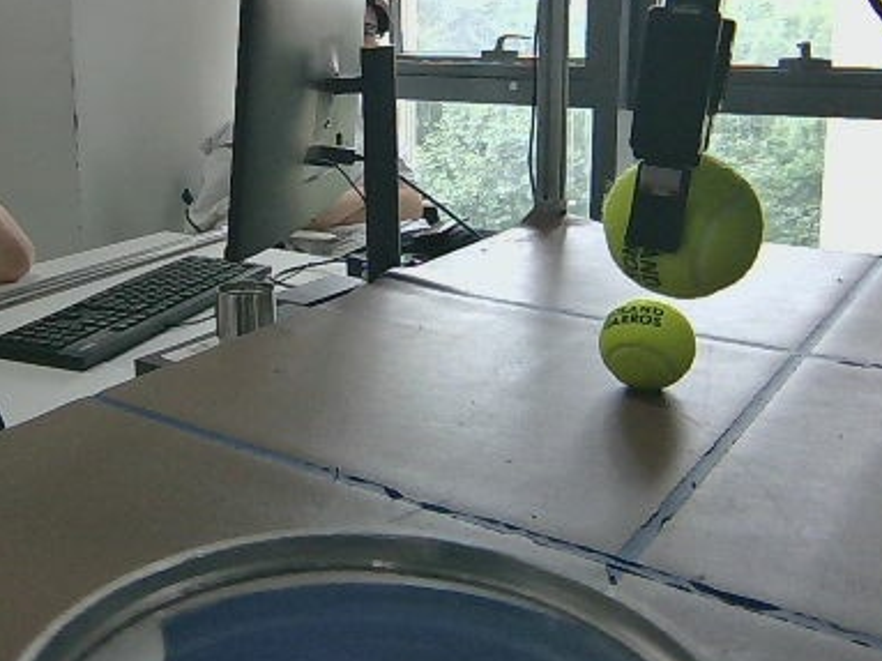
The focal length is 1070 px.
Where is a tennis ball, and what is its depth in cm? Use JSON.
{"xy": [645, 342], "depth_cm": 75.9}
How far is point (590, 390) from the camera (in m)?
0.790
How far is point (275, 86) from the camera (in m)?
1.097
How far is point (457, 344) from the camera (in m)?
0.900
